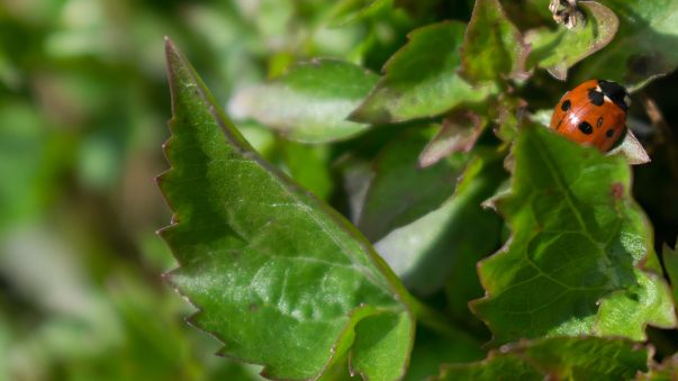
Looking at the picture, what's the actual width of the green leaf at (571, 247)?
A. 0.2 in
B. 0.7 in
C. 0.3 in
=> B. 0.7 in
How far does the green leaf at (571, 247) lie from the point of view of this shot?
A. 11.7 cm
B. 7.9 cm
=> A. 11.7 cm
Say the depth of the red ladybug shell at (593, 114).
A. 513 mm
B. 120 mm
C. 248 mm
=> B. 120 mm
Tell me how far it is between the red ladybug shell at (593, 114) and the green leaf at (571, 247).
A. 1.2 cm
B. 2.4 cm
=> A. 1.2 cm
